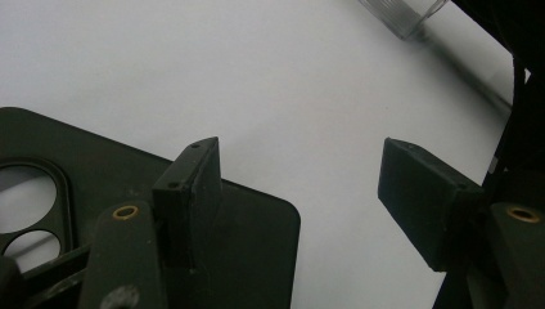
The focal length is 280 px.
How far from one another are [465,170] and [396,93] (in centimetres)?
9.9

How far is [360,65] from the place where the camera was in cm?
28.2

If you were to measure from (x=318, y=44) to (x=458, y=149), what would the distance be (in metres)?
0.175

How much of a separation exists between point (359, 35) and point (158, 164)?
0.262 meters

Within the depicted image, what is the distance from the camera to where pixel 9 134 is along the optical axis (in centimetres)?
12.7

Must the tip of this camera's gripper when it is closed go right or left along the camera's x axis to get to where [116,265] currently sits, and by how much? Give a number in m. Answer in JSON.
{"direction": "left", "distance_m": 0.040}

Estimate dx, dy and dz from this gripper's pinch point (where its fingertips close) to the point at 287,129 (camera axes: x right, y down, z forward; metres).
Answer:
(0.001, -0.020, 0.094)

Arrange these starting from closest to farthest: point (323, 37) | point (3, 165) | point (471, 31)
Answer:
point (3, 165) → point (323, 37) → point (471, 31)

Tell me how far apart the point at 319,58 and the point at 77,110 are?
197mm

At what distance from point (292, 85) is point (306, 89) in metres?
0.013

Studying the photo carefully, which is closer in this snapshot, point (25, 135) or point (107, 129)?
point (25, 135)

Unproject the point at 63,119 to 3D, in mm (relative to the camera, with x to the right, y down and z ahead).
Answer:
(-113, -19, 150)

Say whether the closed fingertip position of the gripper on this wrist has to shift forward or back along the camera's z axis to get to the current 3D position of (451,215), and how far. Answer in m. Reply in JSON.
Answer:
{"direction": "back", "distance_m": 0.039}

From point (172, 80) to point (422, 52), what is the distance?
309 millimetres

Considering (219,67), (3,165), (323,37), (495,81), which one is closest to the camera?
(3,165)

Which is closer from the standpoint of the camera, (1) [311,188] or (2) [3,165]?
(2) [3,165]

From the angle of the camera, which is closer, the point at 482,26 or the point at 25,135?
the point at 25,135

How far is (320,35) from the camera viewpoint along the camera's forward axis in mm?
280

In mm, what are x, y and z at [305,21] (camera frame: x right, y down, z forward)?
(33, -134, 280)

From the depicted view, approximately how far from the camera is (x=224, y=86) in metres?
0.202

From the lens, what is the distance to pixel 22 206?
12.2 cm

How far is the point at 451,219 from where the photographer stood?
0.239ft

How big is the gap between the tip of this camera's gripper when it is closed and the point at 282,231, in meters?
0.060

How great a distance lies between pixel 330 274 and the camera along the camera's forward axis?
16.6cm

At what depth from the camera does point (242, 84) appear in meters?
0.209

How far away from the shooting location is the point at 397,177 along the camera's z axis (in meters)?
0.097

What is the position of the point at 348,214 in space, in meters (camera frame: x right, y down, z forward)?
(0.052, 0.041, 0.191)
